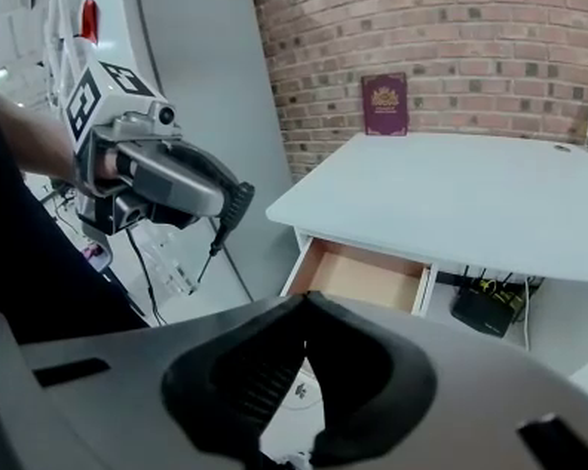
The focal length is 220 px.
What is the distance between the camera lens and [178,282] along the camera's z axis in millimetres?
1277

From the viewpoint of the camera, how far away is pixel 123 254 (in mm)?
1742

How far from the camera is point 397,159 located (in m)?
0.56

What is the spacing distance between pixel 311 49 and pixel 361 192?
659 mm

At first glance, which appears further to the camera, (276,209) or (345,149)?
(345,149)

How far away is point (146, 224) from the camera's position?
1.02 m

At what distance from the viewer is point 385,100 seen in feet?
2.10

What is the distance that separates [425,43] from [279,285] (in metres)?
1.23

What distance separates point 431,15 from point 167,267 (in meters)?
1.62

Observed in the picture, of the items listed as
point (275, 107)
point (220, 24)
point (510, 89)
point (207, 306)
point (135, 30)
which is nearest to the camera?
point (135, 30)

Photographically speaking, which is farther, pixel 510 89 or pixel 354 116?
pixel 354 116

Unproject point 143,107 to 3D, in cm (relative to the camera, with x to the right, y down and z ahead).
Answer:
(-14.5, -11.1, 16.8)

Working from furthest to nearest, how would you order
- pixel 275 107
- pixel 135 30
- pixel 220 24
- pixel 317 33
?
pixel 275 107 → pixel 317 33 → pixel 220 24 → pixel 135 30

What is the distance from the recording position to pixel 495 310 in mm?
783

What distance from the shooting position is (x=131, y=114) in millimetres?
157

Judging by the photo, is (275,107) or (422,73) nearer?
(422,73)

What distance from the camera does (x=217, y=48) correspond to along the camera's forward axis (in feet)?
1.86

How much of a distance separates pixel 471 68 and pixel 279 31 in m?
0.75

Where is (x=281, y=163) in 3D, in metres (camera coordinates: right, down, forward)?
(-0.062, -0.327, 1.004)

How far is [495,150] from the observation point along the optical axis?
478 mm

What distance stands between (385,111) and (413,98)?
0.375 ft

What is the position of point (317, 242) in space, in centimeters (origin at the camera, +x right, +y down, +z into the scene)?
(6.1, 2.1, 60.4)

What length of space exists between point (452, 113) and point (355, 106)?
14.20 inches
